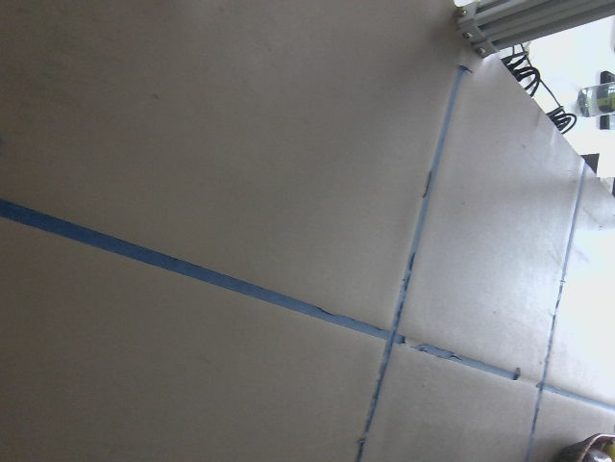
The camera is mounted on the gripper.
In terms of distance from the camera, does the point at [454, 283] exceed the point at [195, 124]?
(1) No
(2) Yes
(2) Yes

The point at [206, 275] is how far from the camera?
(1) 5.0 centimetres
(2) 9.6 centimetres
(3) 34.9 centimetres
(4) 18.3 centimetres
(3) 34.9 centimetres

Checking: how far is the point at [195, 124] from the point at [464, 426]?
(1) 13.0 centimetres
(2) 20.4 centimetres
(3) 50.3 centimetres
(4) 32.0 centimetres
(3) 50.3 centimetres

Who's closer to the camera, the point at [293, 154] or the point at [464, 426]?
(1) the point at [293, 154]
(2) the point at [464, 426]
(1) the point at [293, 154]

